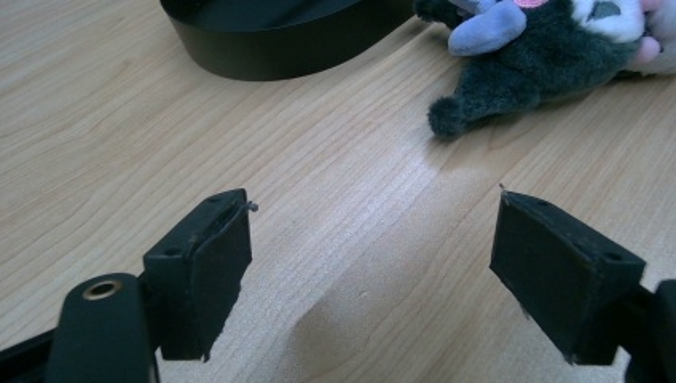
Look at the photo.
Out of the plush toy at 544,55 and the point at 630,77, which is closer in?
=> The plush toy at 544,55 is in front.
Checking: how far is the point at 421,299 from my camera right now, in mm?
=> The camera is 120 mm from the point at 421,299.
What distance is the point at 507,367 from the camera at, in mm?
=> Roughly 105 mm from the viewpoint.
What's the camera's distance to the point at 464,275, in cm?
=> The camera is 12.3 cm from the point at 464,275.
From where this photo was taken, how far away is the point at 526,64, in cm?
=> Close to 13.6 cm.
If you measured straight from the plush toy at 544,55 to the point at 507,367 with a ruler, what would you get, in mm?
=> Looks like 114 mm.
